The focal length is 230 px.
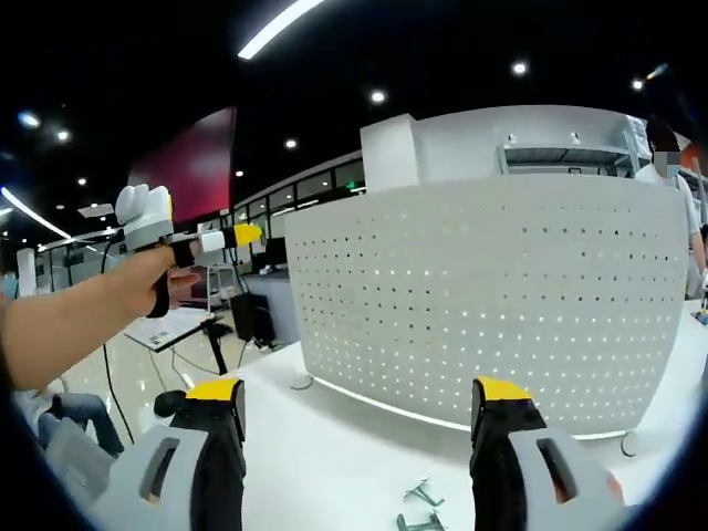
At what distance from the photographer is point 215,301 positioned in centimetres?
408.3

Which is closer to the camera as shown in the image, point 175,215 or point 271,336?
point 175,215

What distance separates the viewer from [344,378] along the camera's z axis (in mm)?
432

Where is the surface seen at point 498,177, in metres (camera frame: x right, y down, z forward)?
(0.161, -0.110, 0.217)

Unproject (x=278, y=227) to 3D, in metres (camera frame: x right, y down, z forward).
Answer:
(-1.690, -0.979, 4.711)

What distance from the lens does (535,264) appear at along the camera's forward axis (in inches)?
8.21

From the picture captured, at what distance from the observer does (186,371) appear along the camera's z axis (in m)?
1.801

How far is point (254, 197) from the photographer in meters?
5.149

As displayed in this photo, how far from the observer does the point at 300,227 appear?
0.429m

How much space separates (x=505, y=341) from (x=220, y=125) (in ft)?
2.728

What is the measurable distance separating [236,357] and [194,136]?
7.322 feet

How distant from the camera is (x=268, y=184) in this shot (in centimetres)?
456.7

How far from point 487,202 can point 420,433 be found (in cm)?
35.0

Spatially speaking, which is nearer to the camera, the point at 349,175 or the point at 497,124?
the point at 497,124

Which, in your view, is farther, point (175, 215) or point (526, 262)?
point (175, 215)

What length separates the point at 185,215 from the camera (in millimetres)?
545

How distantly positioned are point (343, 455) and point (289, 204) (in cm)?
494.6
